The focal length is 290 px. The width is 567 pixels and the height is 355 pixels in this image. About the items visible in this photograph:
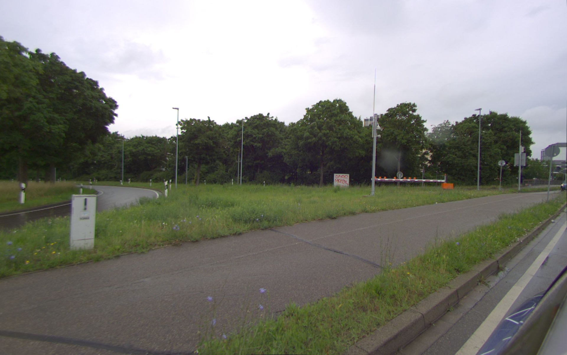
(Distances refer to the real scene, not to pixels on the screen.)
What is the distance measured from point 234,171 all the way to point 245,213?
1833 inches

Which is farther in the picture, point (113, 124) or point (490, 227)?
point (113, 124)

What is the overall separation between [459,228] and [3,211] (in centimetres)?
1875

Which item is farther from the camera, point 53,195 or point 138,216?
point 53,195

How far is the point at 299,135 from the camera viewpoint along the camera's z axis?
42138 millimetres

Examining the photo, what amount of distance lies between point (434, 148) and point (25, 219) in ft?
168

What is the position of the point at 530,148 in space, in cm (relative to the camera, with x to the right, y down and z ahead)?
(4162, -404, 4871)

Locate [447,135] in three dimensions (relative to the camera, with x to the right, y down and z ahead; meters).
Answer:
(27.49, -6.00, 47.98)

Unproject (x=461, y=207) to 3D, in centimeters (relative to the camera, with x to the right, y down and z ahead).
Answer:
(777, 136, 1253)

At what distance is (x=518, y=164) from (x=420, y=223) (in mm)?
44310

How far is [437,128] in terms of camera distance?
55753 millimetres

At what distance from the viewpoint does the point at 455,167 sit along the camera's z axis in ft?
147

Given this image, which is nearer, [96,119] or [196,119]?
[96,119]

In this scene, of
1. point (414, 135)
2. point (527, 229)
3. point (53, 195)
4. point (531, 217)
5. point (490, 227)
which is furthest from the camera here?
point (414, 135)

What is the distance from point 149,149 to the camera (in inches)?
2756

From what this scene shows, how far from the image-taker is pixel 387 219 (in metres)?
8.61

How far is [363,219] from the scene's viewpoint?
847cm

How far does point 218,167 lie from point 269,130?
38.2 ft

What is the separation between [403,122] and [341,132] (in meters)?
8.62

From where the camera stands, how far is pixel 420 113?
129 feet

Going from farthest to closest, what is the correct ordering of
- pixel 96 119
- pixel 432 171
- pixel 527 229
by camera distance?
pixel 432 171 > pixel 96 119 > pixel 527 229

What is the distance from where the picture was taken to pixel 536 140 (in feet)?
165

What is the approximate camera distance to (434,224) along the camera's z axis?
26.4ft
